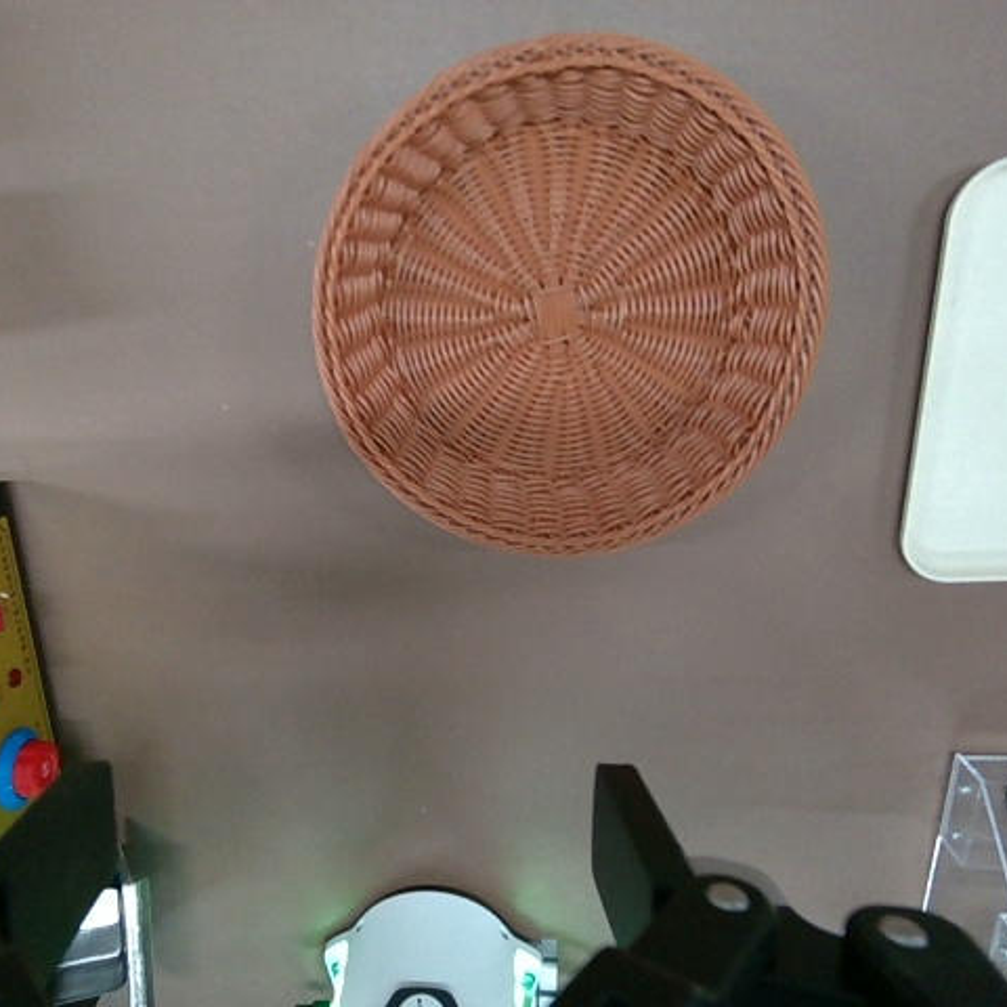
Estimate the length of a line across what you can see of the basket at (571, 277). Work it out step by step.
Physical span: about 28.7 cm
Edge pixels: (315, 293), (825, 293)
Apparent span = 825 - 315 = 510 px
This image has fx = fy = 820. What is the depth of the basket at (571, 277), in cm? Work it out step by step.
Depth = focal length * physical span / apparent span = 820 * 28.7 / 510 = 46.1 cm
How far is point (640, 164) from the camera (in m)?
0.475
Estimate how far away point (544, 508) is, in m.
0.531
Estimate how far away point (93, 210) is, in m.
0.527
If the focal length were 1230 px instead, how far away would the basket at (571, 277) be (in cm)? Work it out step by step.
Depth = focal length * physical span / apparent span = 1230 * 28.7 / 510 = 69.2 cm
